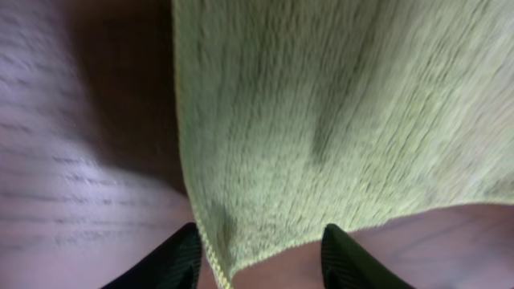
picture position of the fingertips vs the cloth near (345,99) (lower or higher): lower
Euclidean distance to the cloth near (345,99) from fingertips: 2.4 in
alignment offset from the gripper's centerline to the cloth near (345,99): right by 1.4 in, up by 1.7 in
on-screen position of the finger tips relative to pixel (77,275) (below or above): above
